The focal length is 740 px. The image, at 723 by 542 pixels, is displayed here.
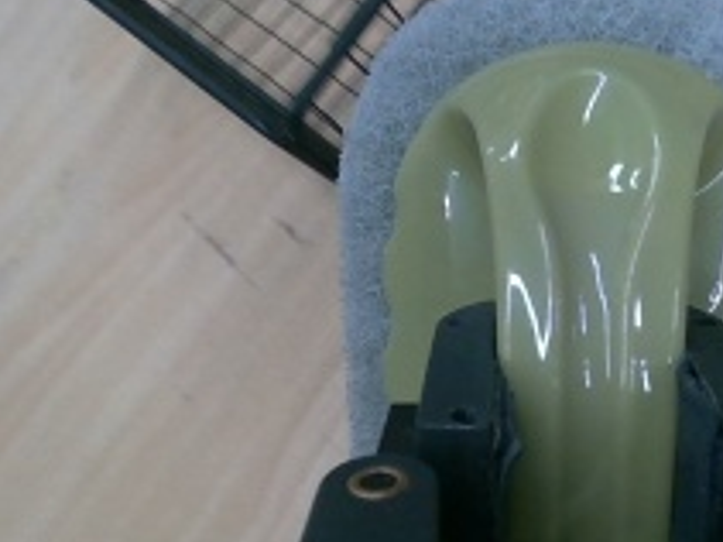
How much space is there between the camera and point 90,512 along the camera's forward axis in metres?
0.263

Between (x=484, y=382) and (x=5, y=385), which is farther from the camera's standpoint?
(x=5, y=385)

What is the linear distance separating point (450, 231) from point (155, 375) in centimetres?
18.7

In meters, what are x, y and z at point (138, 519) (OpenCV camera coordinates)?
(-0.071, 0.082, 0.254)

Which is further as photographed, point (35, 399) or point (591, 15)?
point (35, 399)

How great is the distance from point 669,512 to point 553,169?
0.135 feet

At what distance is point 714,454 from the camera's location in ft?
0.226

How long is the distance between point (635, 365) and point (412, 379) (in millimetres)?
40

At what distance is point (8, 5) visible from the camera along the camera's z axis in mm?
333

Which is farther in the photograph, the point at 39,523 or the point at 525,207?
the point at 39,523

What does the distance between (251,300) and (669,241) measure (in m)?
0.188

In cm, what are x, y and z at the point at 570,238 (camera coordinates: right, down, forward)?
(2.4, -0.4, 8.2)

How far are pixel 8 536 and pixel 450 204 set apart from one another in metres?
0.244

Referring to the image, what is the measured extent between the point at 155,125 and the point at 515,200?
0.742 feet

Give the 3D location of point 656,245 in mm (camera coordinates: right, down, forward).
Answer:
(33, -3, 79)

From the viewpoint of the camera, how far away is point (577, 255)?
81 mm

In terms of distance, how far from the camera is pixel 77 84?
30.7cm

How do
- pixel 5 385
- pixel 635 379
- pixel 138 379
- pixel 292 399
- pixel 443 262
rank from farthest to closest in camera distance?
1. pixel 5 385
2. pixel 138 379
3. pixel 292 399
4. pixel 443 262
5. pixel 635 379

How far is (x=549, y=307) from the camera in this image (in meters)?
0.081

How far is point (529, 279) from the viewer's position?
0.269 feet

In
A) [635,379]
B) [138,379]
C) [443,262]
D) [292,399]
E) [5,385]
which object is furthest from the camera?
[5,385]

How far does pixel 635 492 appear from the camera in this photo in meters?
0.077

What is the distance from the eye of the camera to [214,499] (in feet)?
0.797
